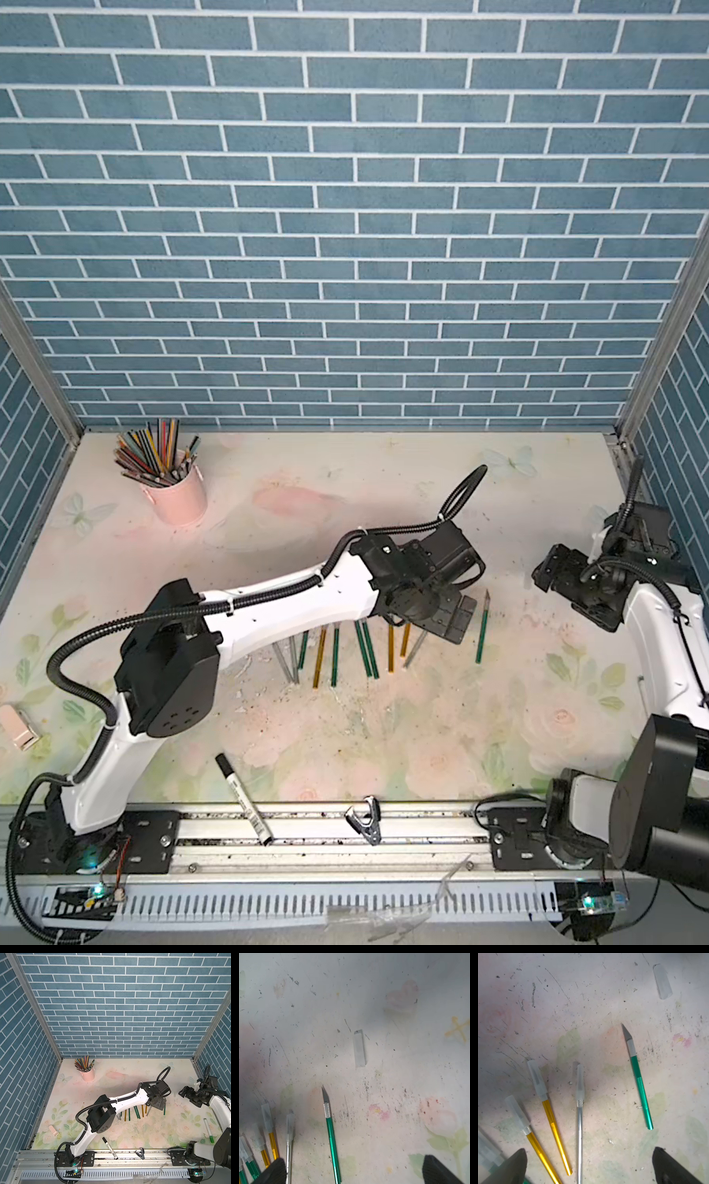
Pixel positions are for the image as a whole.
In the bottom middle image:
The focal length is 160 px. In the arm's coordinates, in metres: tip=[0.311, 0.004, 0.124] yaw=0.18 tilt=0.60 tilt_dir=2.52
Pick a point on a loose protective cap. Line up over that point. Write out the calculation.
Loose protective cap: at (360, 1048)
Where the gripper would land: (391, 1111)
Gap right in the image ≈ -0.041 m
Gap up in the image ≈ 0.073 m
Image right, in the arm's axes = (cos(yaw), sin(yaw)) = (cos(0.18), sin(0.18)) = (0.984, 0.179)
Image up, in the arm's axes = (-sin(yaw), cos(yaw)) = (-0.179, 0.984)
Move = gap right · image right + gap up · image up = -0.041 · (0.984, 0.179) + 0.073 · (-0.179, 0.984) = (-0.053, 0.064) m
New position = tip + move = (0.311, 0.004) + (-0.053, 0.064) = (0.258, 0.068) m
Length of the move = √((-0.053)² + 0.064²) = 0.083 m
Already lined up (within 0.02 m)? 0.083 ≥ 0.02, so no
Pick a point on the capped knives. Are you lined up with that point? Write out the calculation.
Capped knives: at (273, 1147)
Where the gripper would land: (391, 1111)
Gap right in the image ≈ -0.206 m
Gap up in the image ≈ -0.086 m
Image right, in the arm's axes = (cos(yaw), sin(yaw)) = (cos(0.18), sin(0.18)) = (0.984, 0.179)
Image up, in the arm's axes = (-sin(yaw), cos(yaw)) = (-0.179, 0.984)
Move = gap right · image right + gap up · image up = -0.206 · (0.984, 0.179) + (-0.086) · (-0.179, 0.984) = (-0.187, -0.121) m
New position = tip + move = (0.311, 0.004) + (-0.187, -0.121) = (0.124, -0.117) m
Length of the move = √((-0.187)² + (-0.121)²) = 0.223 m
Lined up (within 0.02 m)? 0.223 ≥ 0.02, so no
